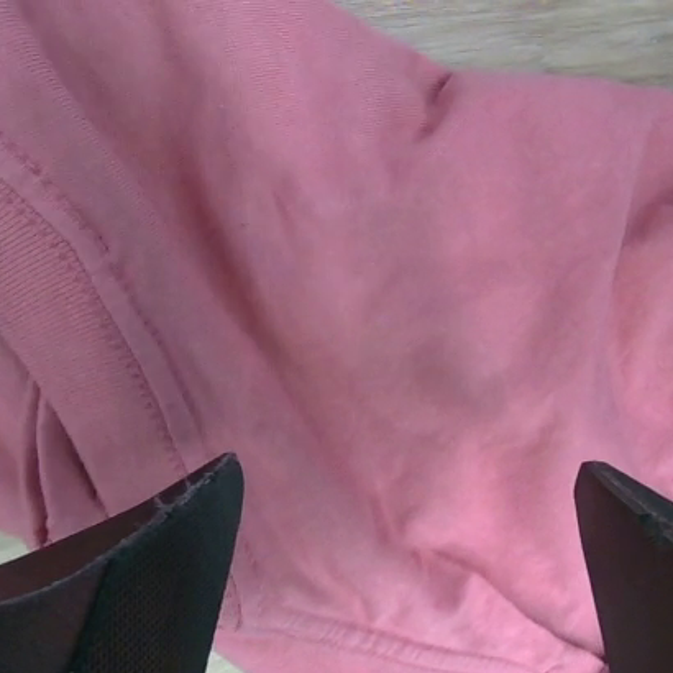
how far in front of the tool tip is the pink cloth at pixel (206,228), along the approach 6.1 centimetres ahead.
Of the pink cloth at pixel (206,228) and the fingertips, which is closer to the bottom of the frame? The fingertips are nearer the bottom of the frame than the pink cloth at pixel (206,228).
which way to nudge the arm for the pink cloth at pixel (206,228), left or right It's left for the pink cloth at pixel (206,228).
